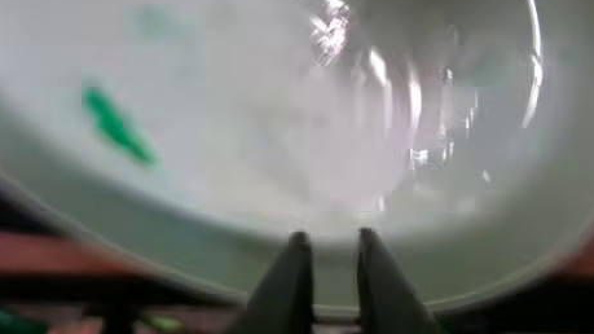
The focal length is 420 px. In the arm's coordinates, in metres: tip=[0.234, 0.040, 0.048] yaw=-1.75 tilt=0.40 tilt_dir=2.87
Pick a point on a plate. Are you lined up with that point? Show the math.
Plate: pixel (190, 140)
Spot straight below the gripper: (335, 78)
Error right in the picture: about -0.050 m
Error up in the picture: about -0.024 m
Picture right, in the arm's axes = (cos(yaw), sin(yaw)) = (cos(-1.75), sin(-1.75)) = (-0.178, -0.984)
Picture up, in the arm's axes = (-sin(yaw), cos(yaw)) = (0.984, -0.178)
Move = error right * picture right + error up * picture up = -0.050 * (-0.178, -0.984) + (-0.024) * (0.984, -0.178) = (-0.015, 0.053) m
Goal = tip + move = (0.234, 0.040) + (-0.015, 0.053) = (0.219, 0.093) m
Distance to move = sqrt((-0.015)^2 + 0.053^2) = 0.055 m
Lined up (within 0.02 m)? 0.055 >= 0.02, so no
